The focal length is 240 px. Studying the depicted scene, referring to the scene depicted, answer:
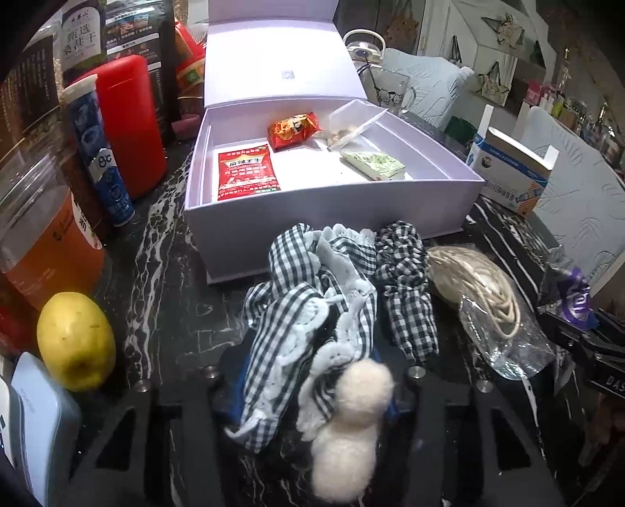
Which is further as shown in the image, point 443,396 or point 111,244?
point 111,244

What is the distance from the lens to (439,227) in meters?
0.178

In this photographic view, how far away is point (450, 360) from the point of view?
120 mm

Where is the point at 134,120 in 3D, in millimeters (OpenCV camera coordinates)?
(-166, -135, 148)

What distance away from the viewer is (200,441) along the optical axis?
45 millimetres

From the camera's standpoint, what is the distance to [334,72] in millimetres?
265

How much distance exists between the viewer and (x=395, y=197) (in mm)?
138

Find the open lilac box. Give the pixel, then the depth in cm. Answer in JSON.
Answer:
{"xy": [325, 206], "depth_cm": 12.8}

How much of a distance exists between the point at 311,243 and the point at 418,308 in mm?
60

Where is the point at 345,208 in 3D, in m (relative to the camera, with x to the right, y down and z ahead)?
(0.020, -0.032, 0.133)

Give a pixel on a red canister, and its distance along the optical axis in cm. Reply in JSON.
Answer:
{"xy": [131, 125], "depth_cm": 14.8}

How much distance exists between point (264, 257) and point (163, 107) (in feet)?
0.957

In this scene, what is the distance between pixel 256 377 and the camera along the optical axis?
0.074 meters

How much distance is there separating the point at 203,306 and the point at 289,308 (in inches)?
3.24

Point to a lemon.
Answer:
(74, 347)

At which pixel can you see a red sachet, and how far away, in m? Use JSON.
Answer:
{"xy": [246, 172], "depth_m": 0.206}

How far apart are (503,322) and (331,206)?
0.115 meters

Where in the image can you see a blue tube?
(102, 156)

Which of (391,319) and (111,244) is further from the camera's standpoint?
(111,244)

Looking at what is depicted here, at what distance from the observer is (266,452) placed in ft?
0.283

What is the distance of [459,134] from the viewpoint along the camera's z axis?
1512 millimetres
